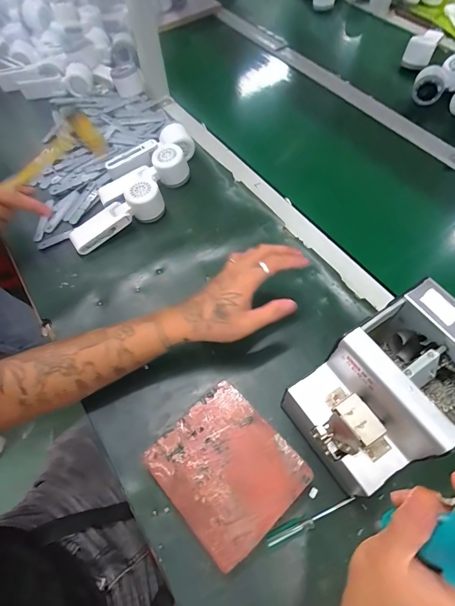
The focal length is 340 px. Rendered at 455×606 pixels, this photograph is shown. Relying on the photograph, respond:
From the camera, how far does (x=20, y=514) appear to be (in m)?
0.51

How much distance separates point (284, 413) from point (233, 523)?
139 mm

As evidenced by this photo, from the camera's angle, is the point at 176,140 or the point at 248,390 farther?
the point at 176,140

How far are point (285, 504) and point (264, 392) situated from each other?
0.443ft

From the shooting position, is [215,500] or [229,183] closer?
[215,500]

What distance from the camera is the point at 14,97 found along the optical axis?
857 millimetres

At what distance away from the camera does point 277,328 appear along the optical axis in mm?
489

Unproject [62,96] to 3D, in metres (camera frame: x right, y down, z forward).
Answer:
(-0.381, -0.477, 0.789)

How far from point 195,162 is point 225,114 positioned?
1.527 feet

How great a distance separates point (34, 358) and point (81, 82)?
2.273 feet

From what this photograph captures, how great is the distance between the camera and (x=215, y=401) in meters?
0.40

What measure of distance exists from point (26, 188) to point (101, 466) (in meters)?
0.45

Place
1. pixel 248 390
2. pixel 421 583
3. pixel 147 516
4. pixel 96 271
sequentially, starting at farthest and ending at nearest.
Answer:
pixel 96 271, pixel 248 390, pixel 147 516, pixel 421 583

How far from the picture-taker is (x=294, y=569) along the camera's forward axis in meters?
0.36

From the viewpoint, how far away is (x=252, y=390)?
0.46 m

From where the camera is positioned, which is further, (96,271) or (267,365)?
(96,271)

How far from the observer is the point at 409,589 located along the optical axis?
23.0 cm

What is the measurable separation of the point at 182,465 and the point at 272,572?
142mm

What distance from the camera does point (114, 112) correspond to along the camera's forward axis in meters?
0.70

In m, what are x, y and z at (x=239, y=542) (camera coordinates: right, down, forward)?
(0.012, 0.236, 0.338)

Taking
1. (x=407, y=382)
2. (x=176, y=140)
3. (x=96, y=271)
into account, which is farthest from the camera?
(x=176, y=140)

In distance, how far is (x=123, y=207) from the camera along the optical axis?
566 millimetres

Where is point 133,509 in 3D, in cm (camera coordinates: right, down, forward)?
(-10.7, 23.7, 39.2)
